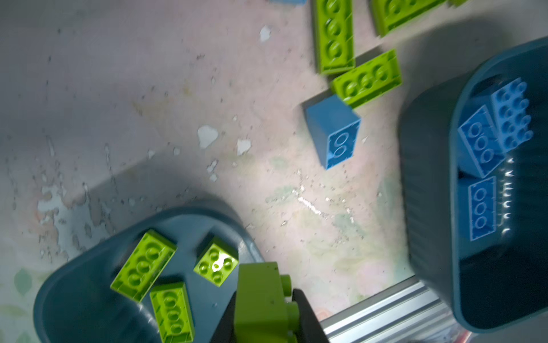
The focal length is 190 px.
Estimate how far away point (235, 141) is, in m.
0.188
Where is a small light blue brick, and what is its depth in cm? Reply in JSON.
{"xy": [476, 192], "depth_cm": 21.0}
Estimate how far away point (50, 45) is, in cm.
15.4
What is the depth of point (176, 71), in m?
0.170
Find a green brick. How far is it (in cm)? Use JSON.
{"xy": [153, 253], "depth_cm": 18.8}
